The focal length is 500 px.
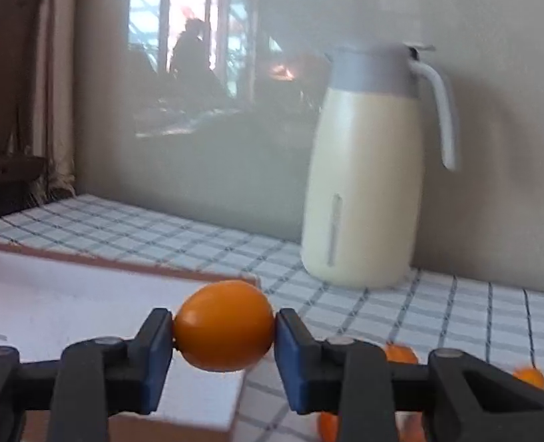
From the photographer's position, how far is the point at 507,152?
58.0 cm

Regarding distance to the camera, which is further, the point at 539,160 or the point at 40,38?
the point at 40,38

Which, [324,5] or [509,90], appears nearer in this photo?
[509,90]

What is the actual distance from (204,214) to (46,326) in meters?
0.407

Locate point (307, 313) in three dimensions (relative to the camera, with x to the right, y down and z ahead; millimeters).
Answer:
(36, 93, 496)

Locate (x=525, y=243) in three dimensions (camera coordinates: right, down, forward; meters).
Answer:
(0.332, 0.031, 0.592)

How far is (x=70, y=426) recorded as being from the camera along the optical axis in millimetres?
64

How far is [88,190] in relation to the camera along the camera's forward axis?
884 millimetres

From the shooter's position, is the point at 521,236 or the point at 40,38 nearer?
the point at 521,236

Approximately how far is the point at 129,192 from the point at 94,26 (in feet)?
1.017

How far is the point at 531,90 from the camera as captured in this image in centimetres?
55.0

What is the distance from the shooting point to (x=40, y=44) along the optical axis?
2.568 ft

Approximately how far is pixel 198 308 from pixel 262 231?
2.022 ft

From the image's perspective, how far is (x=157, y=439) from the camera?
25.5 centimetres

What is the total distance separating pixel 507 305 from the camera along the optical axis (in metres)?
0.532

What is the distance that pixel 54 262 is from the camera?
1.502 ft

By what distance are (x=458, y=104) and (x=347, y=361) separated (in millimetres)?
576
